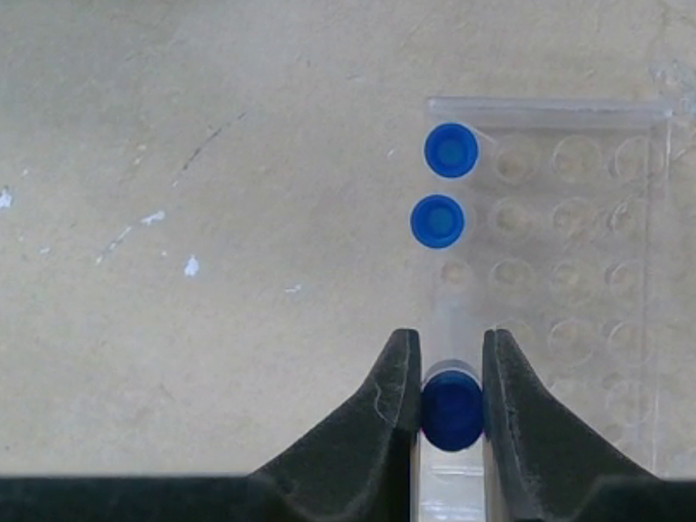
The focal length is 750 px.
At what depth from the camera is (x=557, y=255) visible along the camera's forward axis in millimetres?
256

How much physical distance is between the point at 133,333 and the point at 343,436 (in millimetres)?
206

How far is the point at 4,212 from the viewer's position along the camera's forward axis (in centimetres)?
28.7

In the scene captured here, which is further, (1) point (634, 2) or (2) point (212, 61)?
(2) point (212, 61)

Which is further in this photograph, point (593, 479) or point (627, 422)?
point (627, 422)

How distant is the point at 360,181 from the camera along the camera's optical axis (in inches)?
10.46

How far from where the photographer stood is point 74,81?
0.28 meters

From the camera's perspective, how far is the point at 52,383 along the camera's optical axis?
0.29m

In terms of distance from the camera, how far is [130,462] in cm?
28.7

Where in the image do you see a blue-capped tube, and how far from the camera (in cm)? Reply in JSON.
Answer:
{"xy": [452, 412], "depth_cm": 12.6}

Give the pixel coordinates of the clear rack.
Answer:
[571, 292]

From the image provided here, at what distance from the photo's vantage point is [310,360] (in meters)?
0.27

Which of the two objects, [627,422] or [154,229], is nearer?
[627,422]

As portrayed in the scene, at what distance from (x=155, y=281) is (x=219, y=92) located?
7.1cm

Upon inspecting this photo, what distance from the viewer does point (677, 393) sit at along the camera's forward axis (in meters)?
0.25

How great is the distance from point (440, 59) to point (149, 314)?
138mm

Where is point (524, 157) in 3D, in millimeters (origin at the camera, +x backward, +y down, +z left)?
(-256, -36, -62)

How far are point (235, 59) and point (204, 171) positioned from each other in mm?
40

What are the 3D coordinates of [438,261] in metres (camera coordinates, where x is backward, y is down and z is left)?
(-0.263, 0.000, -0.032)
